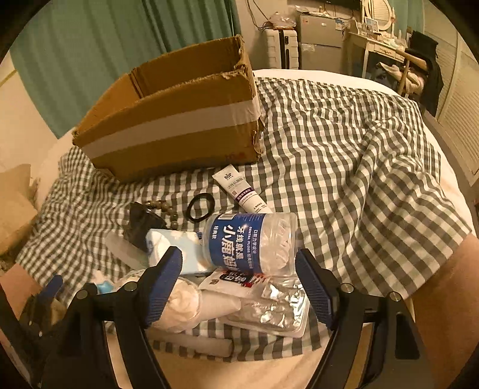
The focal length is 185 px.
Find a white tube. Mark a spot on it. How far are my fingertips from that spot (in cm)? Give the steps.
Where the fingertips would meet: pixel (240, 251), depth ≈ 12.9 cm
White tube: pixel (242, 191), depth ≈ 23.4 cm
Forward = object depth − fingertip depth = 23.4 − 12.9 = 10.5 cm
Right of the fingertips ≈ 0.3 cm
Down from the fingertips ≈ -4.8 cm
Total distance = √(forward² + right² + down²) = √(10.5² + 0.3² + (-4.8)²) = 11.5 cm
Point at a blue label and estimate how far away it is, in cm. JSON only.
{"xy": [247, 243], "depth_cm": 15.8}
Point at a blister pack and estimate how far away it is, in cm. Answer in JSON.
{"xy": [269, 308], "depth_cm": 16.5}
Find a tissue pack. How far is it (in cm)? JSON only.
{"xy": [192, 250], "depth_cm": 19.3}
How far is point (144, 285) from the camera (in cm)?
6.9
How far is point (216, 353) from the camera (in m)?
0.144
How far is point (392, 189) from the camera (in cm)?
16.2
